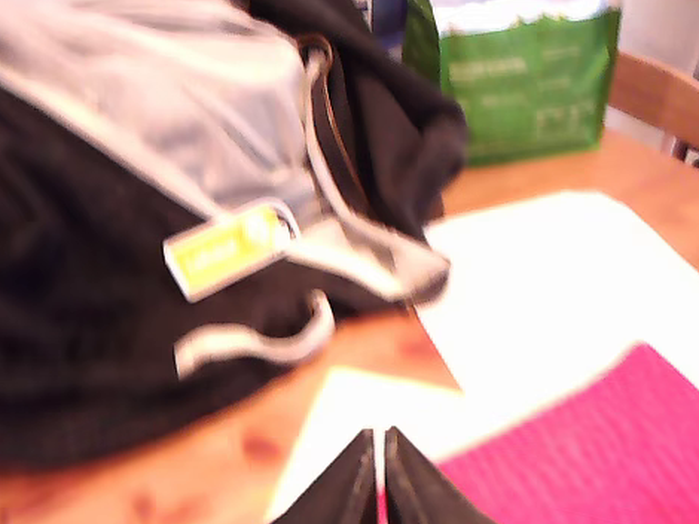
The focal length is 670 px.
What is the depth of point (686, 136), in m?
0.71
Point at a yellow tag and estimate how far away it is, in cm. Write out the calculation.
Position in the image: (208, 256)
Edges: (220, 219), (246, 276)
Span in the image = sqrt((246 - 220)^2 + (276 - 219)^2) = 63 px
Physical span ≈ 4.6 cm
Distance = focal length * physical span / span in the image = 670 * 4.6 / 63 = 48.9 cm
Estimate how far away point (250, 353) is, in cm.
40.7
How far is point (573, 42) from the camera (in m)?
0.59
